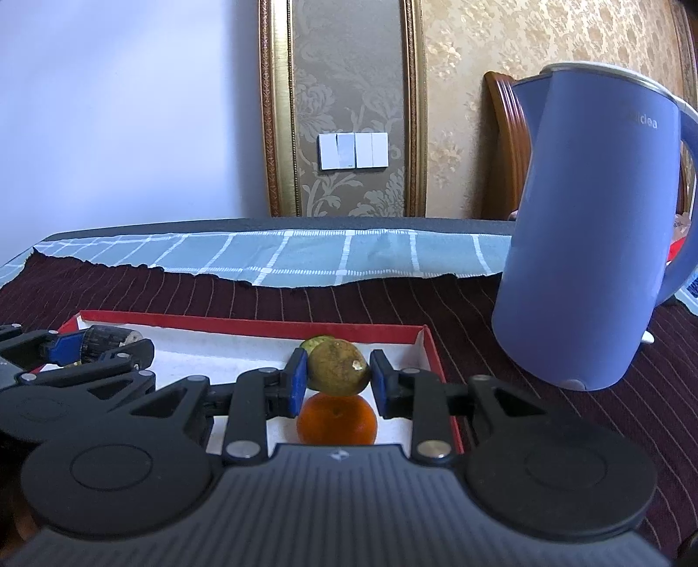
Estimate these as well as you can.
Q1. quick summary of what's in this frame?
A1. A black gripper holds a round fruit above a red-rimmed white tray with an orange fruit in it, with a blue kettle off to the right on a cloth-covered table.

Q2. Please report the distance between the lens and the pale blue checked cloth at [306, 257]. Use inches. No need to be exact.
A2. 16 inches

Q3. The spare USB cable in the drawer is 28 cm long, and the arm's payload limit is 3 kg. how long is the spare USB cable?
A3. The spare USB cable is 28 cm long.

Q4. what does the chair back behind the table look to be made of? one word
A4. Wood

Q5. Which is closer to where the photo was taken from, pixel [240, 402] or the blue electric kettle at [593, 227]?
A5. pixel [240, 402]

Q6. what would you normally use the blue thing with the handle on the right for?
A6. Boiling water

